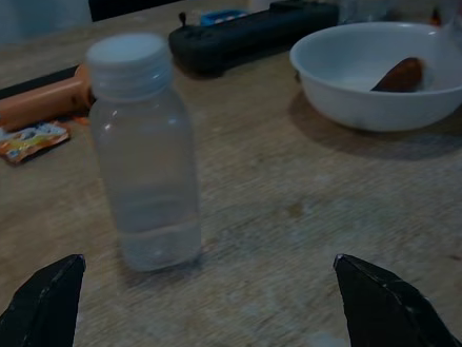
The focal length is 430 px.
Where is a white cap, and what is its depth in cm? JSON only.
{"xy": [129, 62], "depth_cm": 18.0}
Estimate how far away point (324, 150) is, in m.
0.351
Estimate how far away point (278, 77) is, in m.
0.466
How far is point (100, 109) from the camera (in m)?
0.197
